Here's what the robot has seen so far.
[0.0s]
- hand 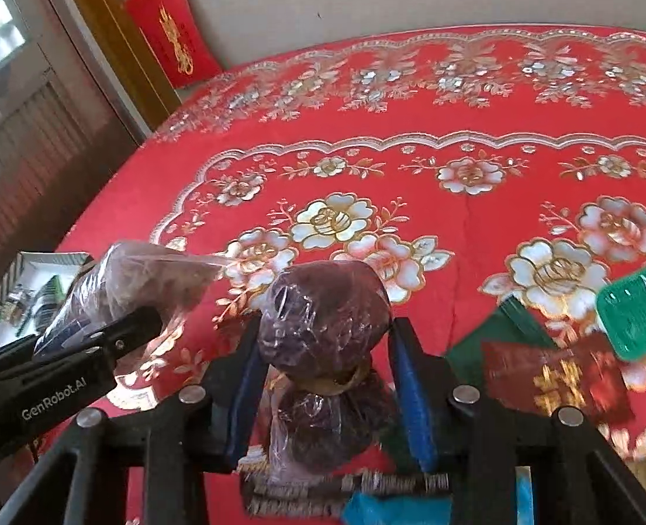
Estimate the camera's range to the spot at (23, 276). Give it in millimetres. approximately 366 mm
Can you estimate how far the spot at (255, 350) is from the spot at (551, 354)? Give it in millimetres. approximately 114 mm
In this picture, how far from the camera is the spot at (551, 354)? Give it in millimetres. approximately 122 mm
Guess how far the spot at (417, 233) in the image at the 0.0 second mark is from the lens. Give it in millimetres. approximately 224 mm
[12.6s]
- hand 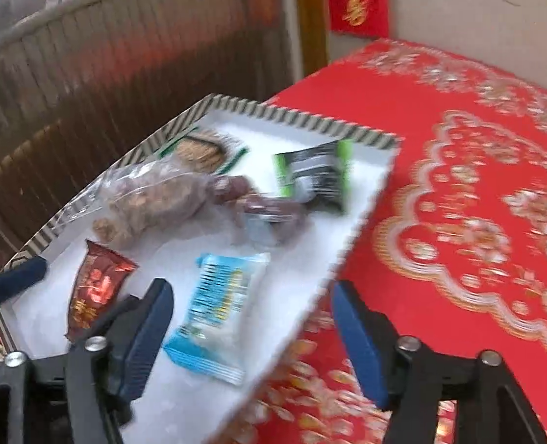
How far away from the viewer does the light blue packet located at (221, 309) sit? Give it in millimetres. approximately 168 mm
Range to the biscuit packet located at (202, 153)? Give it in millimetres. approximately 271 mm
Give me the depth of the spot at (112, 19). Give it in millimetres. approximately 329 mm
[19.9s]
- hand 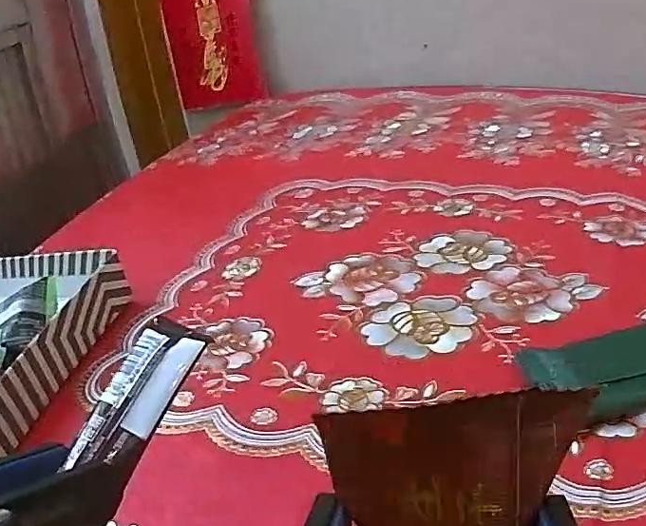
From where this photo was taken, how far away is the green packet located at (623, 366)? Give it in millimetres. approximately 229 mm
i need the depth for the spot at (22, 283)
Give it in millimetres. approximately 417 mm
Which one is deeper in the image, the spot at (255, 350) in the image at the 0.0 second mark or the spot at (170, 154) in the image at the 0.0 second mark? the spot at (170, 154) in the image at the 0.0 second mark
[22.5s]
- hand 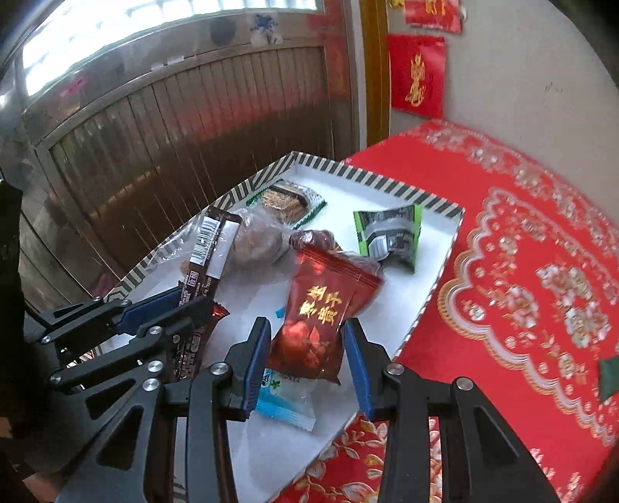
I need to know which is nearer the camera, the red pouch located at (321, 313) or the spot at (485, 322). the red pouch located at (321, 313)
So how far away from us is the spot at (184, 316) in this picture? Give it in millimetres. approximately 121 mm
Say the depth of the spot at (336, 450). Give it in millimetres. approximately 115 mm
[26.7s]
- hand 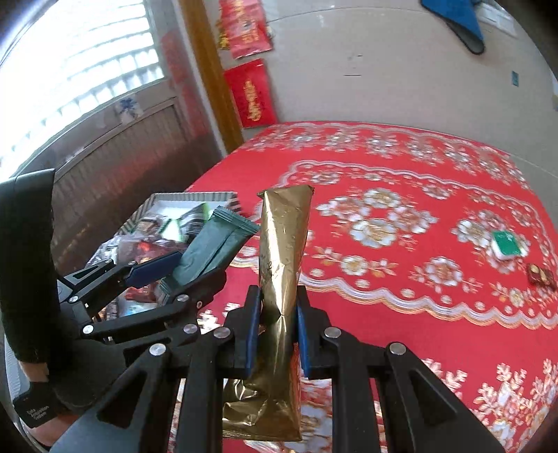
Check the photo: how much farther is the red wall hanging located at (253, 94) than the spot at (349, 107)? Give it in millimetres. approximately 96 mm
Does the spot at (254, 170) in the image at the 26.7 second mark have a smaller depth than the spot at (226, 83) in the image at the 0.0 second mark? yes
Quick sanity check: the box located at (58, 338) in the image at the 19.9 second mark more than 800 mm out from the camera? no
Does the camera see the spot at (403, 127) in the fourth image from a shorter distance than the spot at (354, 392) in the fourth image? no
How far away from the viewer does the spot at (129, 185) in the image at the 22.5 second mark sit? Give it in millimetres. approximately 305 mm
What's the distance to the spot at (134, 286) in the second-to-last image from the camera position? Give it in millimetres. approximately 194 mm
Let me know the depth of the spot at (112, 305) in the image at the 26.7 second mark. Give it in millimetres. approximately 210 mm
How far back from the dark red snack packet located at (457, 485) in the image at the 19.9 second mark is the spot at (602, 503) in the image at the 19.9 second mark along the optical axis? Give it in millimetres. approximately 86 mm
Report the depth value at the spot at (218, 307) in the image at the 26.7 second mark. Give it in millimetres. approximately 222 mm
